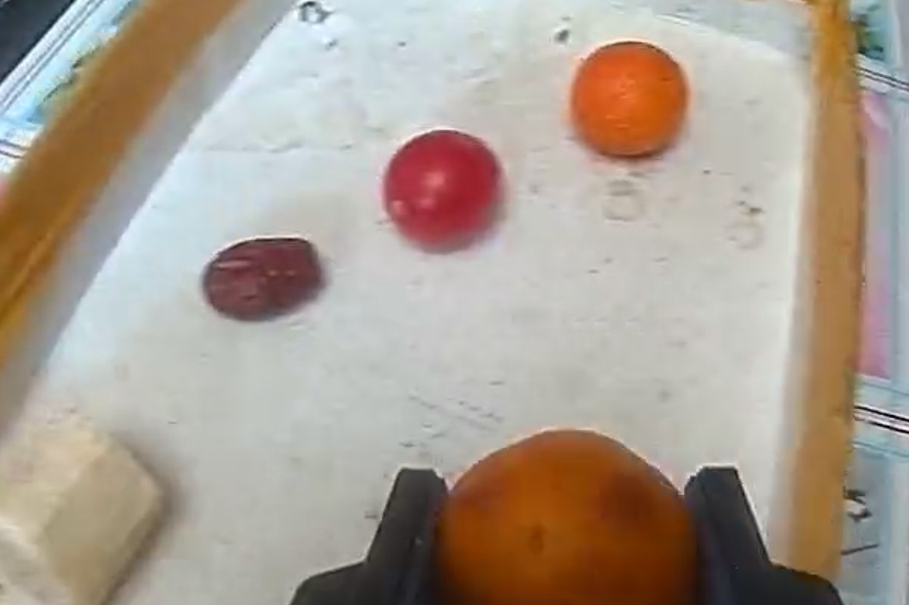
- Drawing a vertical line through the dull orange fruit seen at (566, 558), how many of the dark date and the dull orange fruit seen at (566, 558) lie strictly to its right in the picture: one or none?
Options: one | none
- none
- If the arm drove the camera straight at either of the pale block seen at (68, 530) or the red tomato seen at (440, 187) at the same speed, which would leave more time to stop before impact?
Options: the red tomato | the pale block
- the red tomato
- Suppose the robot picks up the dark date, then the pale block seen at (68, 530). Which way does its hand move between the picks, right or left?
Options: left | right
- left
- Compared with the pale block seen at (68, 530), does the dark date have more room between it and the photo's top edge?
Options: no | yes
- no
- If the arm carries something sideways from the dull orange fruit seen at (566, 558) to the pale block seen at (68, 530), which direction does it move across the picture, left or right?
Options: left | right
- left
